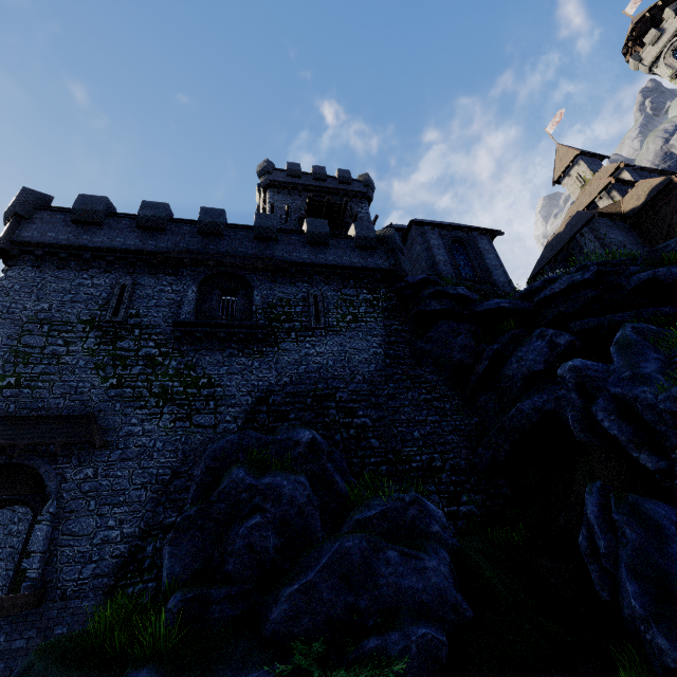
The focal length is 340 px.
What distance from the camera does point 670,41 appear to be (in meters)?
43.7

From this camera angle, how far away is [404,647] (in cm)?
649

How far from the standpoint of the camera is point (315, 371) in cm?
1603

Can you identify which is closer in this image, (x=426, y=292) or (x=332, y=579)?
(x=332, y=579)

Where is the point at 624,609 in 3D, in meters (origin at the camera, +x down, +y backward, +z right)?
(5.44, -6.79, 5.74)

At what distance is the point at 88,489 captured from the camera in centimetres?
1173

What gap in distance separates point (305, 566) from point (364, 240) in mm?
17253

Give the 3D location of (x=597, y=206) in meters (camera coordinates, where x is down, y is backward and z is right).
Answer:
(-11.52, -29.61, 22.62)

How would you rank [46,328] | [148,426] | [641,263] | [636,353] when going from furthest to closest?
[641,263], [46,328], [148,426], [636,353]

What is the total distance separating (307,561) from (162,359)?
1073cm

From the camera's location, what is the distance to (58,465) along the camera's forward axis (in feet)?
39.1

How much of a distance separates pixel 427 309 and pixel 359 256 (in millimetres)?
5369

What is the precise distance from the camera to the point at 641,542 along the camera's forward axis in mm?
6672

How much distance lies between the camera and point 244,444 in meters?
11.3

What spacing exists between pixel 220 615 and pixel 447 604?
499 cm

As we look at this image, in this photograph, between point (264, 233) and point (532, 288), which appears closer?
point (532, 288)

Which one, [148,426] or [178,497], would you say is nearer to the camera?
[178,497]

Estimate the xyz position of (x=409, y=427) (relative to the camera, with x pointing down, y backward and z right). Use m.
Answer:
(3.91, -14.80, 3.12)

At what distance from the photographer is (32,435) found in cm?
1172

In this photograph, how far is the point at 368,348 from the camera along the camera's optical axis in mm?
17375

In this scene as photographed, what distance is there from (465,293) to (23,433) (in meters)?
20.0

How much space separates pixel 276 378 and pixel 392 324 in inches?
276

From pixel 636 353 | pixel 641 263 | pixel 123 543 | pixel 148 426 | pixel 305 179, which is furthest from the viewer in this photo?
pixel 305 179
